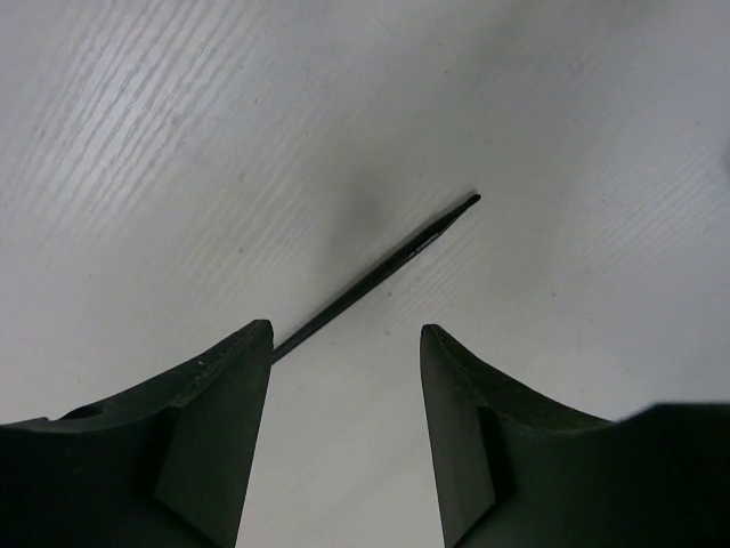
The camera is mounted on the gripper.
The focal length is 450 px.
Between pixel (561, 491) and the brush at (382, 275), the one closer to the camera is pixel (561, 491).
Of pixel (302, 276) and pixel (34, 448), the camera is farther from pixel (302, 276).
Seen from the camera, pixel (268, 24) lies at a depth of one hundred forty-five millimetres.
